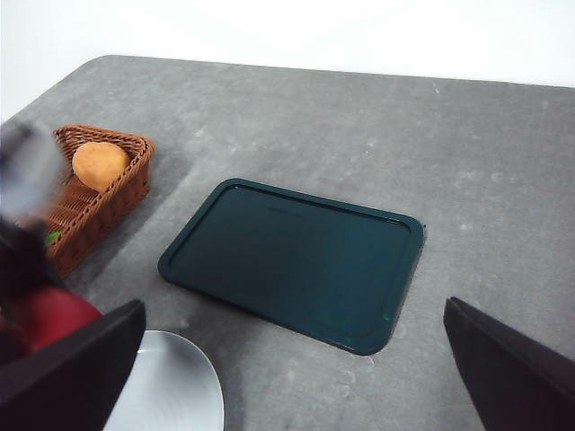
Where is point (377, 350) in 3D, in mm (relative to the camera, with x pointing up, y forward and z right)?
(-119, 355, 73)

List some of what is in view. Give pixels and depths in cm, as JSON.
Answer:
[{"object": "tray", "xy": [293, 260], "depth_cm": 43.4}]

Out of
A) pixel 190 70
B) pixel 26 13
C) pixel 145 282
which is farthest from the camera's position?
pixel 26 13

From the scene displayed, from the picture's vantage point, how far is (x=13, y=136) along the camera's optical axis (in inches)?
9.40

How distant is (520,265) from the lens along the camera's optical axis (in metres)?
0.389

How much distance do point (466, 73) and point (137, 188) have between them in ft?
1.625

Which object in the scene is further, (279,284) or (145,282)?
(145,282)

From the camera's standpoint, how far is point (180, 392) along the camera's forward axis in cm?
35.7

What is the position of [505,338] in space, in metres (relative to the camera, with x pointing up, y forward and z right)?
(-0.029, 0.094, 0.049)

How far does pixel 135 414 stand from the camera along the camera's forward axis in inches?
13.91

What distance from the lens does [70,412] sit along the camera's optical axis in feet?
0.293

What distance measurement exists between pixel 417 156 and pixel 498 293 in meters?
0.203

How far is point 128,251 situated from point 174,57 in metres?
0.502

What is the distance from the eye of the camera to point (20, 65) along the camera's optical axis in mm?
1082

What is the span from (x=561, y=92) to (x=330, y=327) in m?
0.457

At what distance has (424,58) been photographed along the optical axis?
2.013 ft

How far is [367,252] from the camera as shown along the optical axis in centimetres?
42.3

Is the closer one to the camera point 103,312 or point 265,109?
point 103,312
